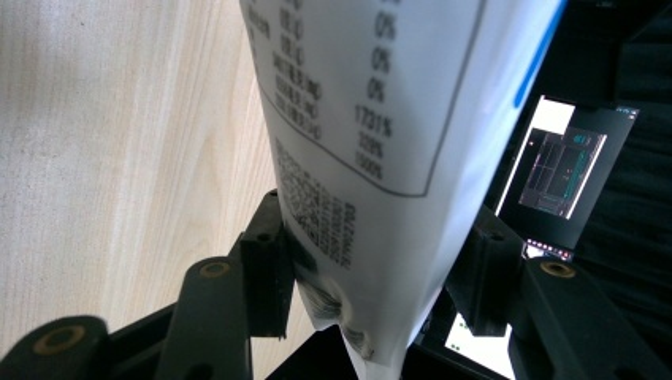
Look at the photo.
The image puts the printed white bag located at (357,119) at a depth of 5.0 cm.
Between the printed white bag located at (357,119) and the point at (387,323), the distance is 4.9 cm.
Measured from the camera, the point at (637,268) is 181.1 cm away.
Out of the point at (387,323) and the point at (108,246), closest to the camera is the point at (387,323).
In camera coordinates, the point at (210,182) has a depth of 22.6 cm.
